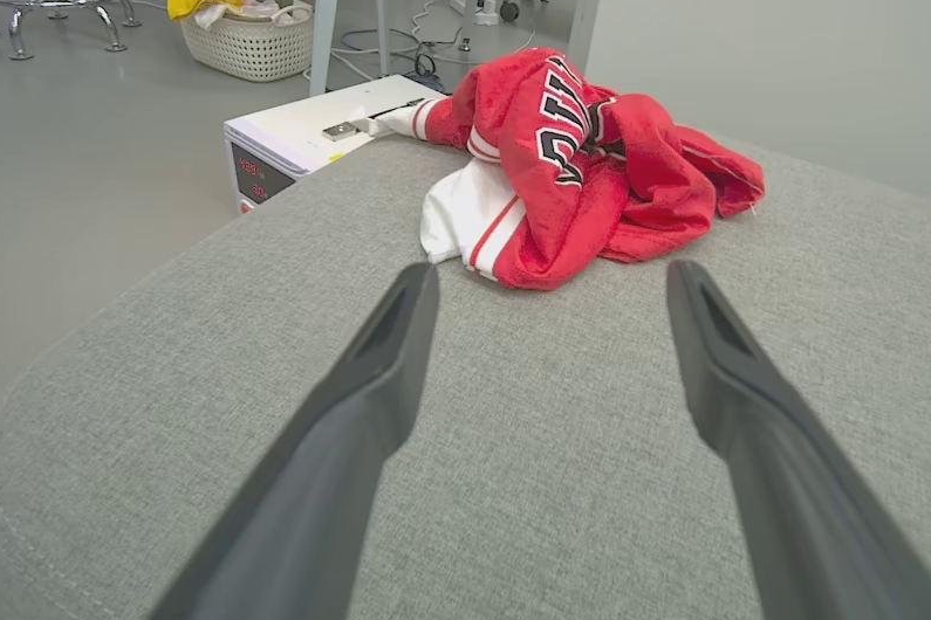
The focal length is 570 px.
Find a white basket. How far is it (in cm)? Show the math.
Position in the image: (254, 52)
Edge pixels: (246, 78), (247, 21)
Size in the image = √((247 − 246)² + (78 − 21)²) = 57 px
True size ≈ 12.4 cm
Distance from the camera = focal length × true size ÷ size in the image = 570 × 12.4 ÷ 57 = 124.0 cm
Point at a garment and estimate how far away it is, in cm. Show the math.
Position in the image: (588, 183)
Edge pixels: (420, 233), (666, 113)
Size in the image = √((666 − 420)² + (233 − 113)²) = 274 px
True size ≈ 15.3 cm
Distance from the camera = focal length × true size ÷ size in the image = 570 × 15.3 ÷ 274 = 31.8 cm
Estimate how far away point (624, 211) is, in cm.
33.0
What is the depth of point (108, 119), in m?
1.132
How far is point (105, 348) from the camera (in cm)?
25.8
